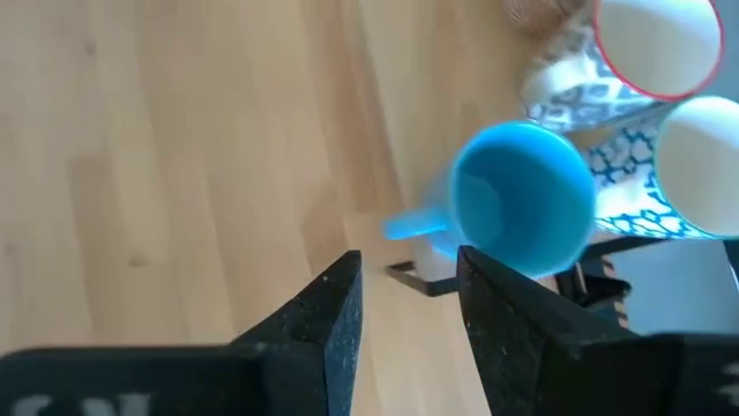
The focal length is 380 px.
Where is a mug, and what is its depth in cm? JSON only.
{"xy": [665, 166], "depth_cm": 20.8}
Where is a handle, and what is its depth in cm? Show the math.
Position in the image: (417, 223)
Edge pixels: (383, 230), (445, 217)
Span in pixels = √((445 − 383)² + (230 − 217)²) = 63 px
Actual span ≈ 3.6 cm
Depth = focal length × actual span / span in pixels = 380 × 3.6 / 63 = 21.7 cm
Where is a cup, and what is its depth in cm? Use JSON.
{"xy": [509, 202], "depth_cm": 27.7}
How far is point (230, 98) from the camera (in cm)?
43.4
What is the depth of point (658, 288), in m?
0.47
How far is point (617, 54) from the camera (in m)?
0.21
